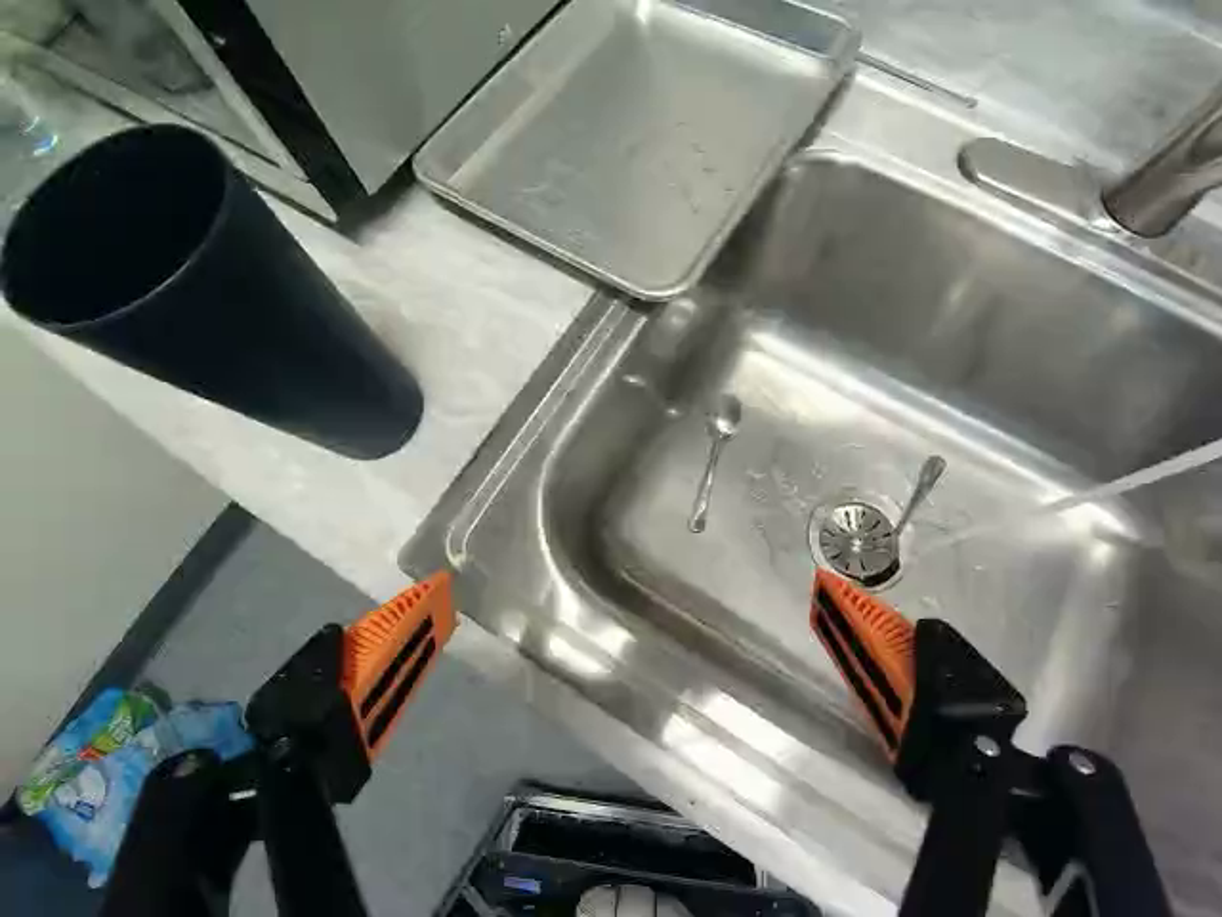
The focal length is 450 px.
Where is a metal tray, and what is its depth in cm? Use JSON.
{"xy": [621, 144], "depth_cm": 36.7}
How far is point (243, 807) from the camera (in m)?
0.102
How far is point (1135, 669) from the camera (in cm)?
40.7
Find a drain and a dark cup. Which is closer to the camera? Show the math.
Drain: pixel (854, 535), depth ≈ 49.7 cm
Dark cup: pixel (146, 253), depth ≈ 19.1 cm
Comparison: 19.1 < 49.7
Closer: dark cup
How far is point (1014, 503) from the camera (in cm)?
48.3
